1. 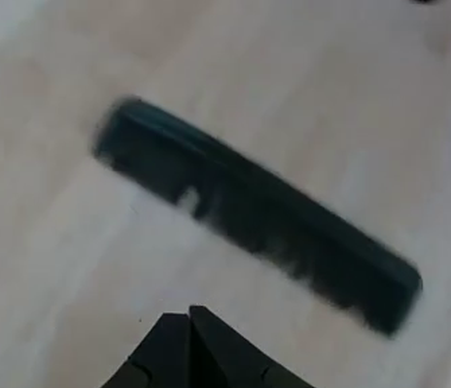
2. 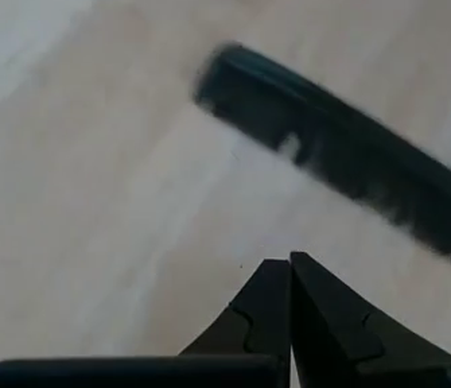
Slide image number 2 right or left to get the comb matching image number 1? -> left
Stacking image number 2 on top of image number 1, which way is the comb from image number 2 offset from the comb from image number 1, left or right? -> right
